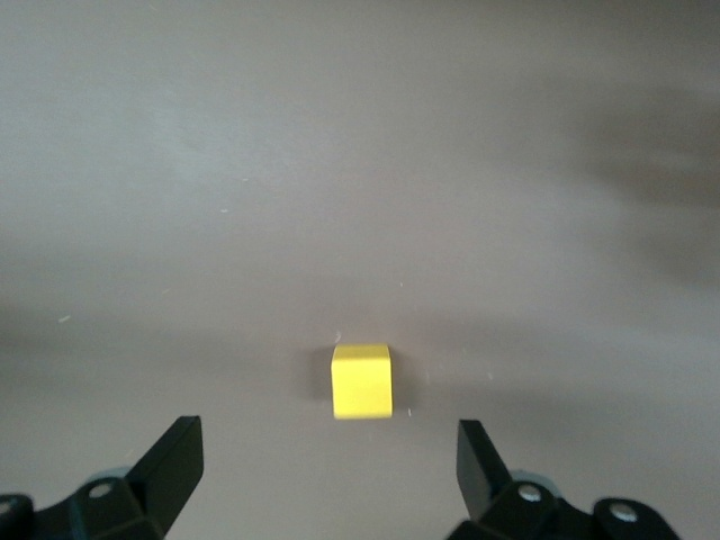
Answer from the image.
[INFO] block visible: Yes
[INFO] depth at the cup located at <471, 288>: Not in frame
